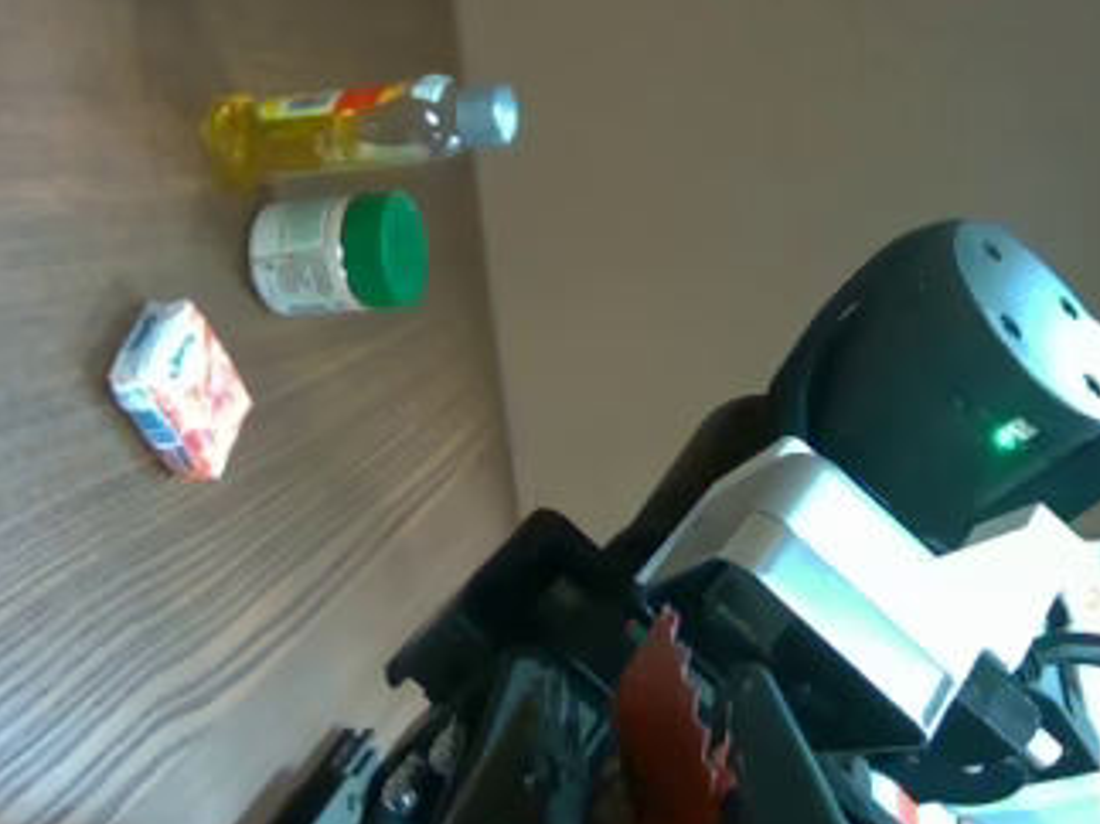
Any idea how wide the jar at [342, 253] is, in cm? roughly 6 centimeters
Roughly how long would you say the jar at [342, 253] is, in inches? Approximately 4 inches.
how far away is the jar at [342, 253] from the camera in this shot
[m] Approximately 0.60 meters.
